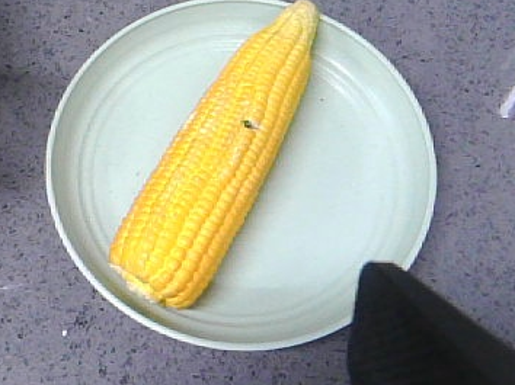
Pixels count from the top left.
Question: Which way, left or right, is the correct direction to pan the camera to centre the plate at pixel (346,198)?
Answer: Right

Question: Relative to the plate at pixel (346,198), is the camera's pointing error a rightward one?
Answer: No

